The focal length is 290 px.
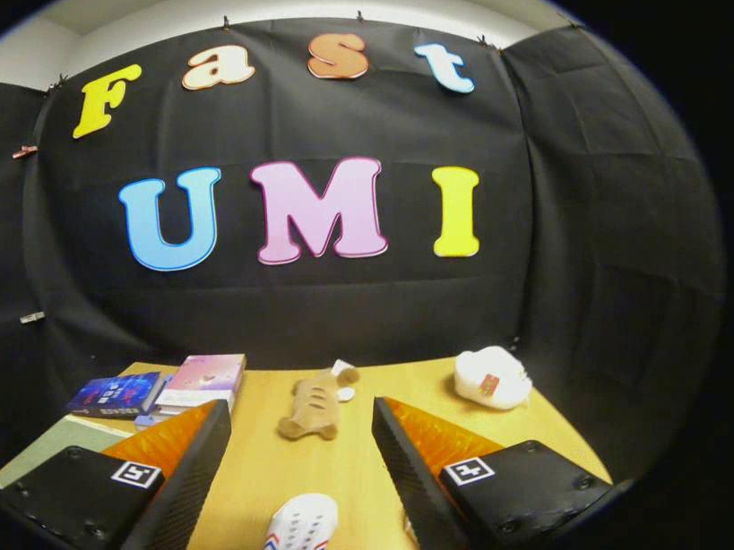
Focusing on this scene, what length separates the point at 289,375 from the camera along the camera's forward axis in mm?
717

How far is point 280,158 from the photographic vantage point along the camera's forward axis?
2.345 ft

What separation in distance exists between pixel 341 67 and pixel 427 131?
0.351m

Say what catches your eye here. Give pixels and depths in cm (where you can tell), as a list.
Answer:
- green mat (61, 444)
- tan plush toy (312, 408): 50.3 cm
- wooden table (352, 485): 35.0 cm
- dark blue box (116, 395): 42.9 cm

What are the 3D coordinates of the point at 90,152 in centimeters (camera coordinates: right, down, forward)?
(-88.3, -50.2, 56.6)

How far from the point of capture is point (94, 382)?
466mm

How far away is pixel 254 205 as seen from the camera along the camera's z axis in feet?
2.381

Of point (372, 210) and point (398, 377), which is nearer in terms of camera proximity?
point (398, 377)

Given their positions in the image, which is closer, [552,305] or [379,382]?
[379,382]

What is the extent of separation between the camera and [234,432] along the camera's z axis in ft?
1.525

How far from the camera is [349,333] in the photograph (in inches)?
32.83

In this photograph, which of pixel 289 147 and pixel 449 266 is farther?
pixel 449 266

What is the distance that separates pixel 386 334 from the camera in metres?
0.857

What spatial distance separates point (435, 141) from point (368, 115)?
0.213m

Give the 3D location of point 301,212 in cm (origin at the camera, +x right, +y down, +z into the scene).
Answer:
(-16.9, -19.2, 75.3)

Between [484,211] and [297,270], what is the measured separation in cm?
60.6

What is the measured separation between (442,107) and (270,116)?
0.529 meters

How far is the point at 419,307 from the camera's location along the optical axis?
867 millimetres
